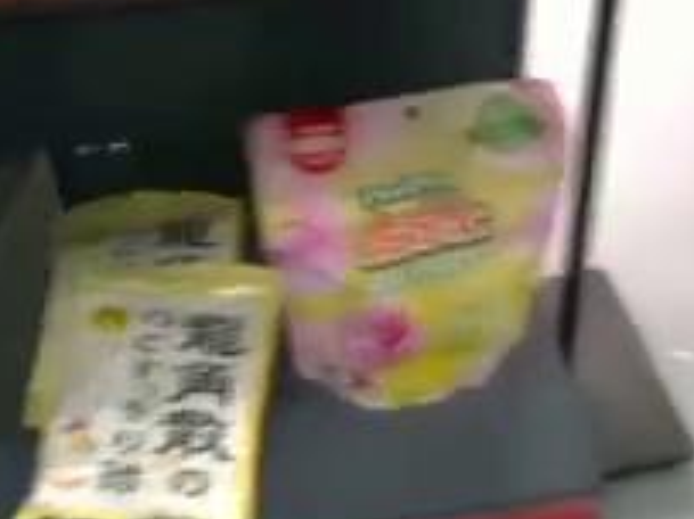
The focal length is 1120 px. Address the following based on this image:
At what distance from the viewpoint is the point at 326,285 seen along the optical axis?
63.4cm

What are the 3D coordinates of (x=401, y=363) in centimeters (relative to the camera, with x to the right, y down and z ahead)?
(3.4, 6.3, 67.6)

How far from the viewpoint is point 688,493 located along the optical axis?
1257mm

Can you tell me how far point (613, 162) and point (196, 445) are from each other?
1.095 meters

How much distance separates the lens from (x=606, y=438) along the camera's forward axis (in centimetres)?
128.4

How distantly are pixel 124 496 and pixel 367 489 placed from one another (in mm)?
138

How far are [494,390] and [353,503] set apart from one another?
0.398 feet

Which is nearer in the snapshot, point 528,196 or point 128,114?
point 528,196

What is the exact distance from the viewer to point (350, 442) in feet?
2.243

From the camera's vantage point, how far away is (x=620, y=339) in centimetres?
137.7

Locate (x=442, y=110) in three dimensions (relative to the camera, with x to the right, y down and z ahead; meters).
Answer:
(0.052, -0.078, 0.593)

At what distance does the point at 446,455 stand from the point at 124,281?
0.790 feet

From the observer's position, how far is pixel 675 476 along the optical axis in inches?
50.02

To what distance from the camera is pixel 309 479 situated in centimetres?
66.3

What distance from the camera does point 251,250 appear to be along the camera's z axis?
796mm

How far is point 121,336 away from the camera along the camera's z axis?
715mm

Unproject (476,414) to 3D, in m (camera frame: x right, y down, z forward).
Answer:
(0.082, 0.097, 0.697)

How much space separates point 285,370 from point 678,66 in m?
1.226

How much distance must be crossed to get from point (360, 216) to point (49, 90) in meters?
0.270

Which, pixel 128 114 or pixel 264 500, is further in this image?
pixel 128 114
